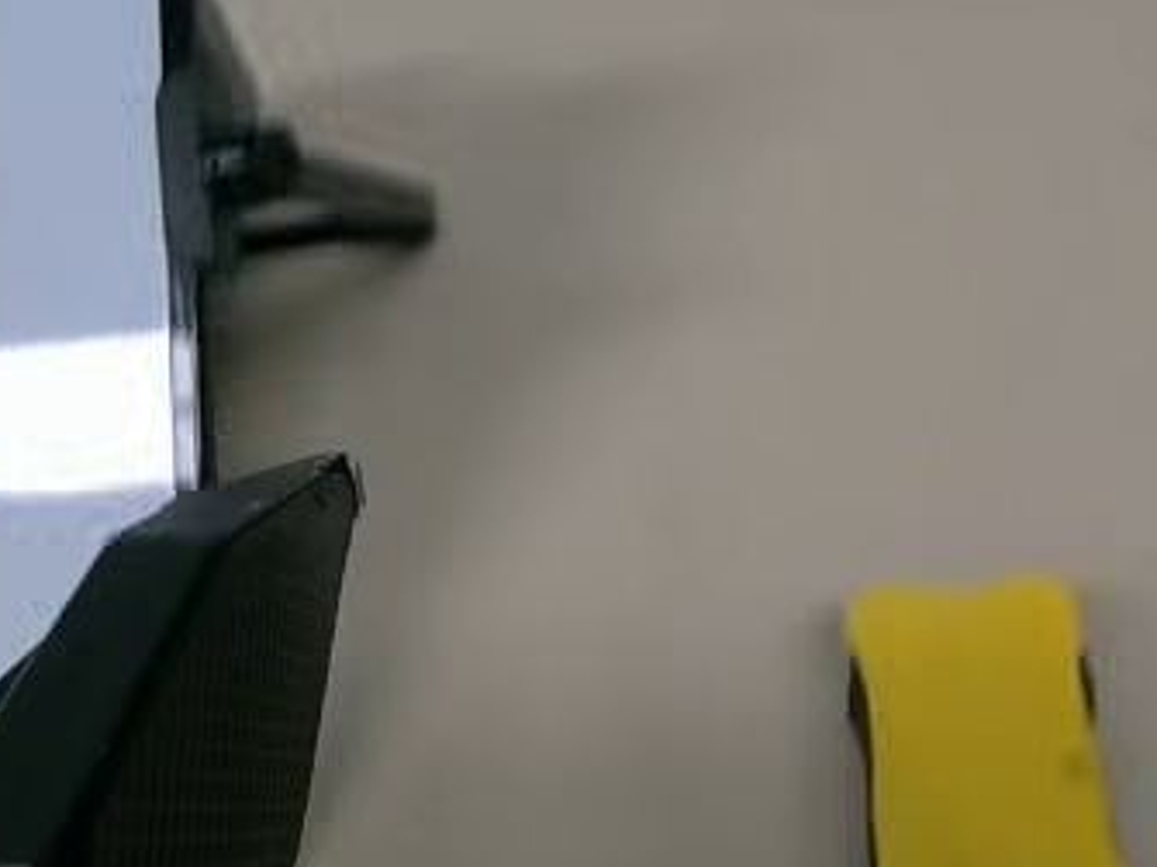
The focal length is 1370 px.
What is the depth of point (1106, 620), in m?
0.22
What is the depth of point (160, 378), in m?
0.21
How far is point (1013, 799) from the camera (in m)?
0.19
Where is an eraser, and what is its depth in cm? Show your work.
Position in the image: (999, 816)
Edge pixels: (870, 836), (1114, 822)
Span in the image = √((1114 − 870)² + (836 − 822)²) = 244 px
True span ≈ 3.4 cm
Distance from the camera = focal length × true span / span in the image = 1370 × 3.4 / 244 = 19.1 cm
